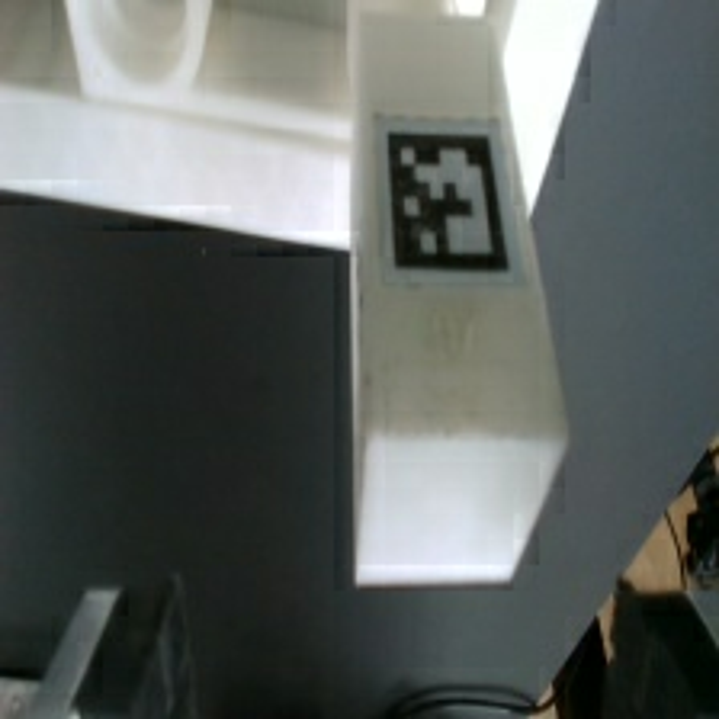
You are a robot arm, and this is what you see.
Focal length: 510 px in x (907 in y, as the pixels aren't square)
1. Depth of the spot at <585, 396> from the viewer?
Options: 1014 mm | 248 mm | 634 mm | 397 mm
248 mm
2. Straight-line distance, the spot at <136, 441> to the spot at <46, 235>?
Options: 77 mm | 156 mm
77 mm
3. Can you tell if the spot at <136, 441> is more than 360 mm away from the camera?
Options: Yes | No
No
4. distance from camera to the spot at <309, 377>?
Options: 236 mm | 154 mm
236 mm
